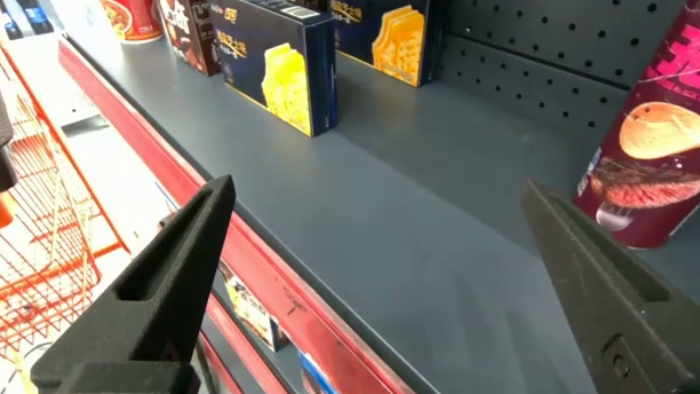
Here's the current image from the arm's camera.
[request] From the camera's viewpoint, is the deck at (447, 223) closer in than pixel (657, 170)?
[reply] Nope.
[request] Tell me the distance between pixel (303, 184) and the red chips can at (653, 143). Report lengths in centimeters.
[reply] roughly 23.8cm
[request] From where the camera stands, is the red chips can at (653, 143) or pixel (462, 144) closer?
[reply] That would be the red chips can at (653, 143).
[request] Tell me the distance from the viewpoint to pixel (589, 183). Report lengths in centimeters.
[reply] Pixel (589, 183) sits about 25.5cm away.
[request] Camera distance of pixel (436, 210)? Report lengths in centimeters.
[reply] It's roughly 29.0cm from the lens.
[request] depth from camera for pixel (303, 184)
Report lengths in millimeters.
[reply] Somewhere near 315mm.
